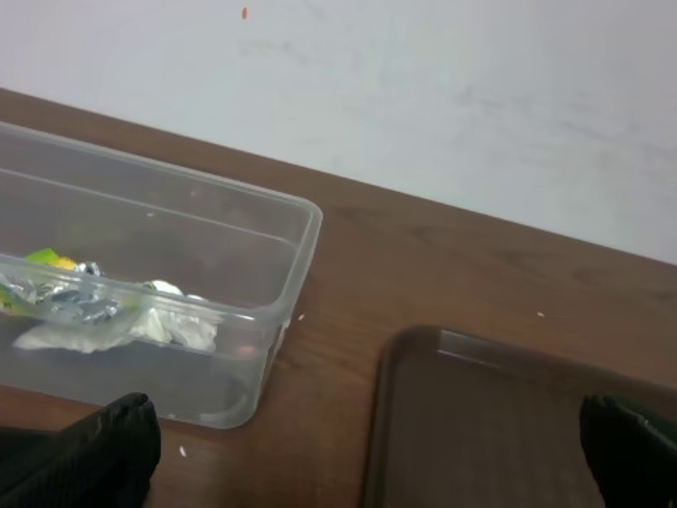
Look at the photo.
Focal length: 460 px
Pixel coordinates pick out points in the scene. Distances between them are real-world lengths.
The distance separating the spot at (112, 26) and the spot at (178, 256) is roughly 36.3 cm.
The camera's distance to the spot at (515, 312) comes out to 43.3 cm.
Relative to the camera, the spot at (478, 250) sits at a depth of 52.2 cm.
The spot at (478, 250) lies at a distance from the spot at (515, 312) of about 10.8 cm.
